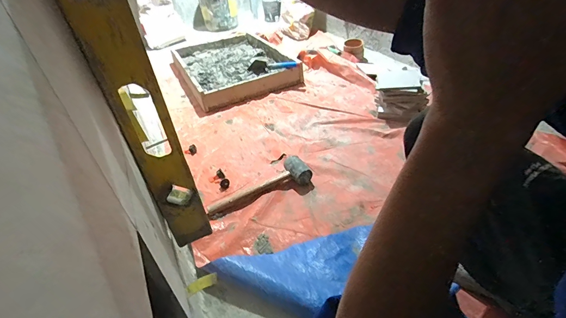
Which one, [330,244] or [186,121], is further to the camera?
[186,121]

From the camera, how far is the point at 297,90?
1.64 m

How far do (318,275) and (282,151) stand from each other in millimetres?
538

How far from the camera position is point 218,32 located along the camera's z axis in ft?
8.62

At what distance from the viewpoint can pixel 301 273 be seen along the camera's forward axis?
2.514ft

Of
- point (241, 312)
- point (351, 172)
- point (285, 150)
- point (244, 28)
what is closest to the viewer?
point (241, 312)

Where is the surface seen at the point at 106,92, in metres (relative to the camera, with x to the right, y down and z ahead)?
(-0.176, -0.066, 0.322)

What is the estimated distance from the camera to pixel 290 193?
102.0cm

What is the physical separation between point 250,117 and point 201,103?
25.6 centimetres

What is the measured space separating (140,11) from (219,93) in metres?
1.22

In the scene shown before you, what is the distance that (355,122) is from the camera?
1356 millimetres

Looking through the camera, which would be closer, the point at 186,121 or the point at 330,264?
the point at 330,264

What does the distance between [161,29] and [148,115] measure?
4.351ft

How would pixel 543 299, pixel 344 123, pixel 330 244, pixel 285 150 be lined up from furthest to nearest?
pixel 344 123, pixel 285 150, pixel 330 244, pixel 543 299

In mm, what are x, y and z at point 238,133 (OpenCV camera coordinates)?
(-188, -108, 1347)

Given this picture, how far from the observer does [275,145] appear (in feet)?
4.06

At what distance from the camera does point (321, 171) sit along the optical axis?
3.610 ft

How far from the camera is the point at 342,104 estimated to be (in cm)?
148.8

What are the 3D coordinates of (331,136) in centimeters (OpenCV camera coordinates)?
(19.3, -8.7, 127.5)

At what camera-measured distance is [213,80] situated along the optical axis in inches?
63.72

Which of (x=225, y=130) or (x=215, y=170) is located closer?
(x=215, y=170)

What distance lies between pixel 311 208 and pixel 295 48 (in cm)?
118.2

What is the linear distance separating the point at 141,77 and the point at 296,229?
0.66m
